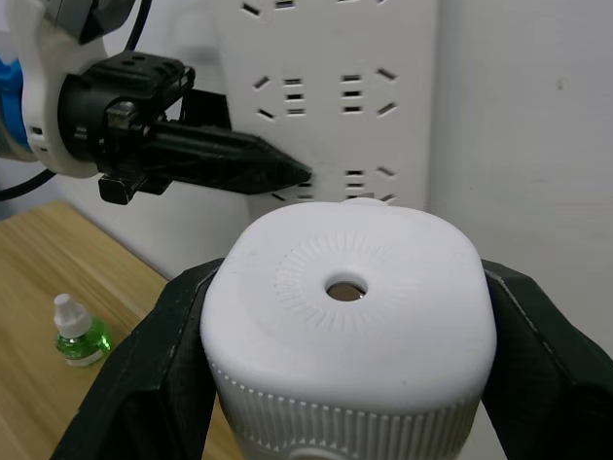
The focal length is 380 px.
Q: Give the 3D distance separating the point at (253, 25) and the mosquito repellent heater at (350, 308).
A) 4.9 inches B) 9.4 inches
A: A
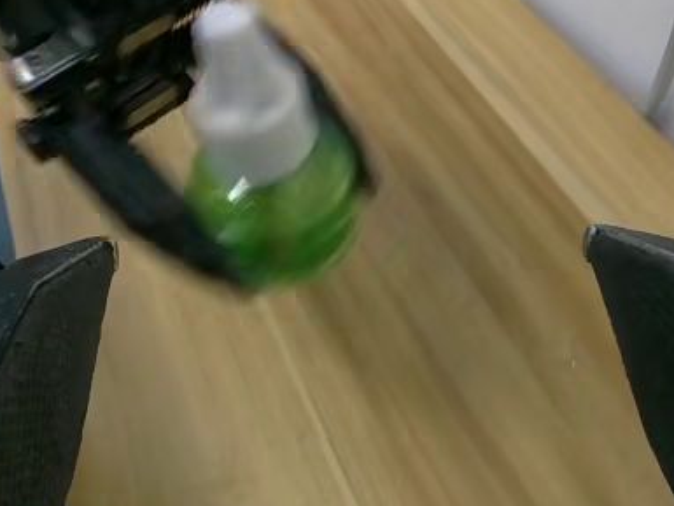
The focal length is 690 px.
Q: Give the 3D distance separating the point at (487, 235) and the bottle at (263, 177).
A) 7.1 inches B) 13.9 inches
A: A
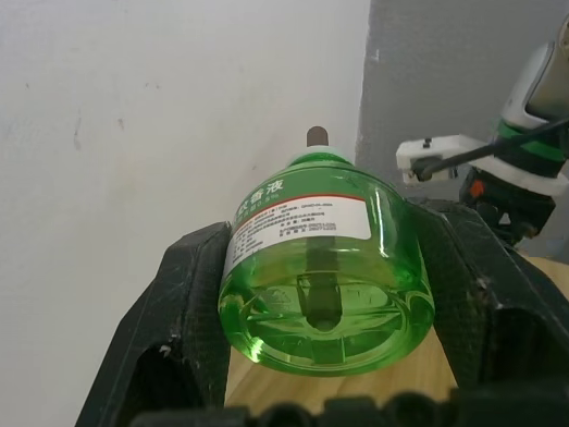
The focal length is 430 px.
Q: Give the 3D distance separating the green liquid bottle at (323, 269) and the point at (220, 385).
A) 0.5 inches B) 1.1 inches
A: B
